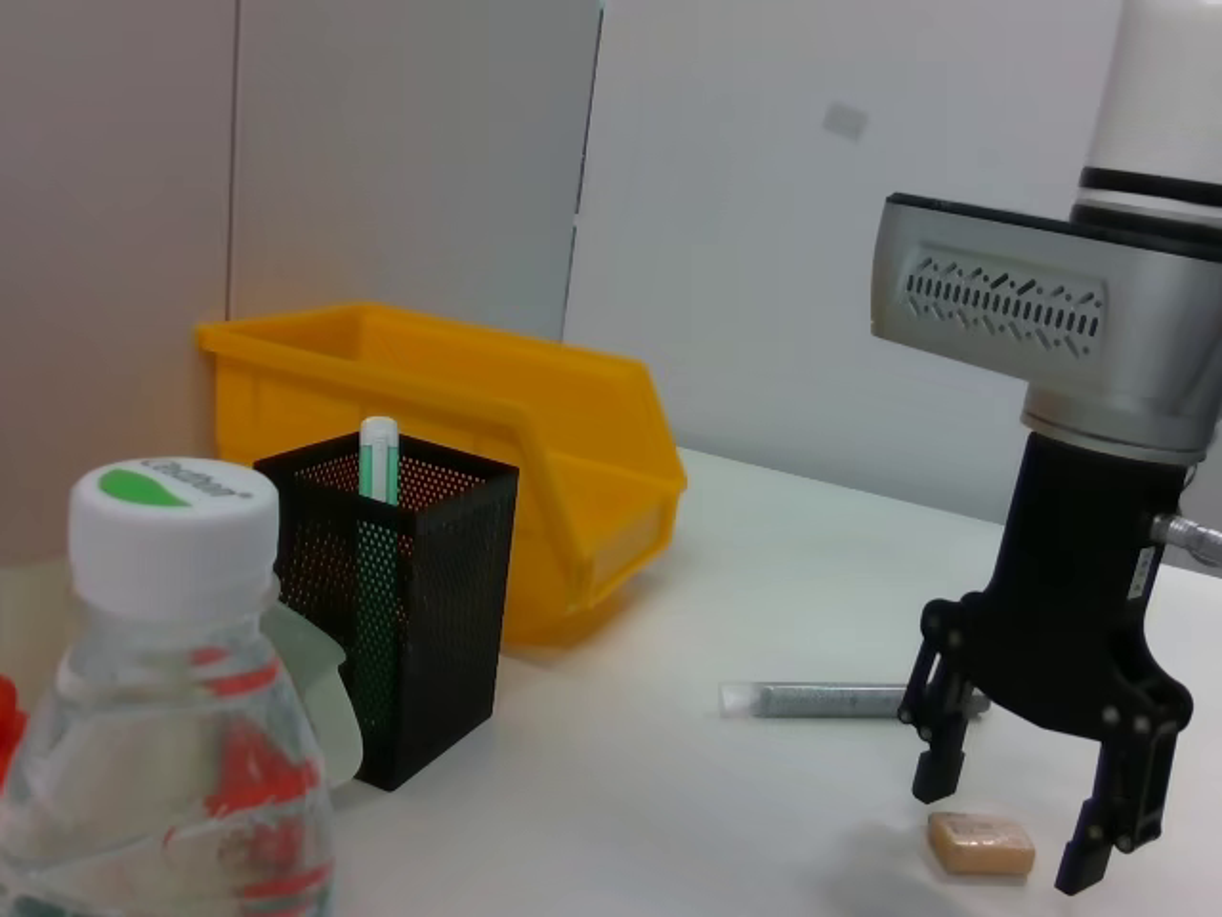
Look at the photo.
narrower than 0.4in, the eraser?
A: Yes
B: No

B

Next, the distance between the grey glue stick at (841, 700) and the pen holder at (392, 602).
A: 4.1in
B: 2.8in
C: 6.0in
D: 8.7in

D

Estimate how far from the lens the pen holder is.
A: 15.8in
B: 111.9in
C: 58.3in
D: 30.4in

A

